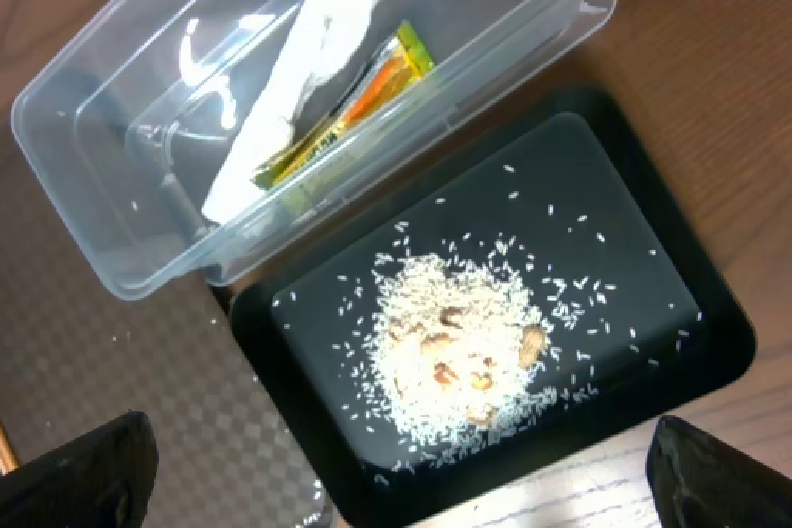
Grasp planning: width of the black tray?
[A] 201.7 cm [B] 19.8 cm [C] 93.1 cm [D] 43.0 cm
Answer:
B
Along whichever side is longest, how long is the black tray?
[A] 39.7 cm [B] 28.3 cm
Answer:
B
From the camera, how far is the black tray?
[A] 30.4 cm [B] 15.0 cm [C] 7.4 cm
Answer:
A
